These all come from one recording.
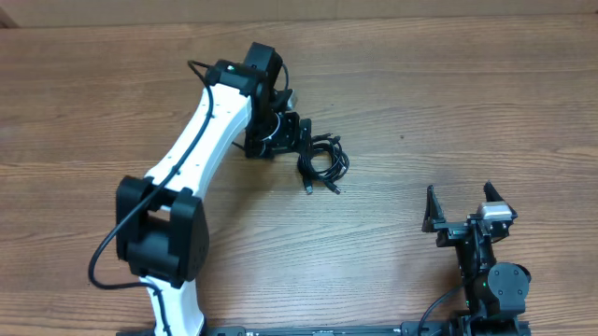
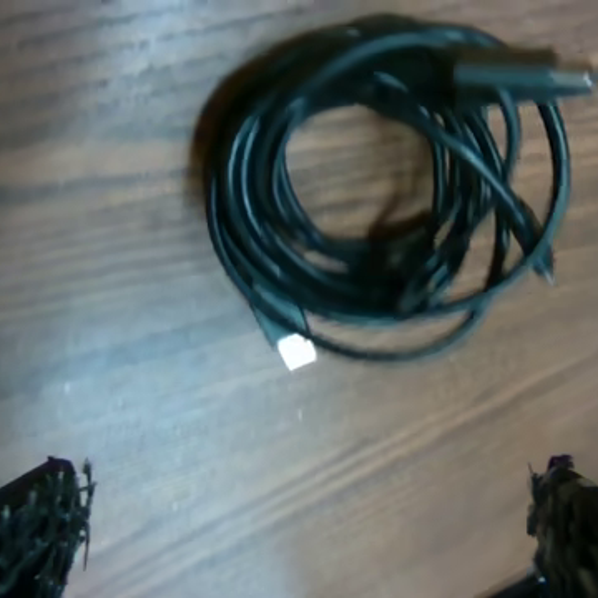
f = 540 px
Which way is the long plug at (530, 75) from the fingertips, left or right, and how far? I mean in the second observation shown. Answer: 1.9 inches to the right
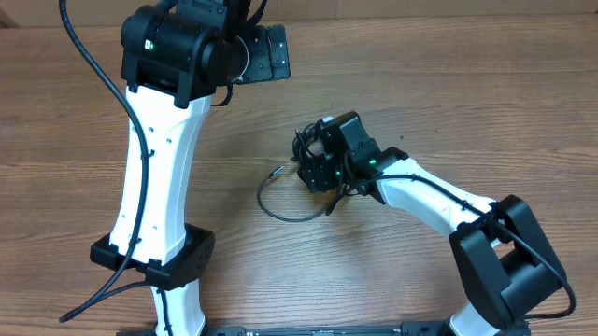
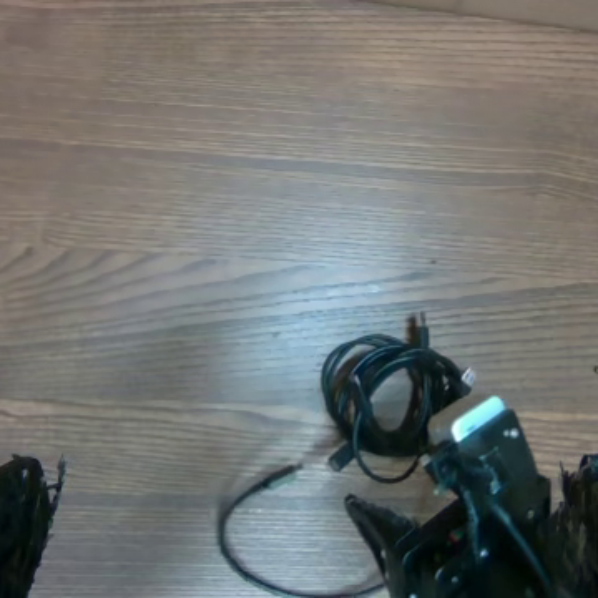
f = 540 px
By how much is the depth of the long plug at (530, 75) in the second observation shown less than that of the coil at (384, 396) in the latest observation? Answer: 13.5 inches
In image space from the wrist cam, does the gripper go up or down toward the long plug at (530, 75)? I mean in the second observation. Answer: up
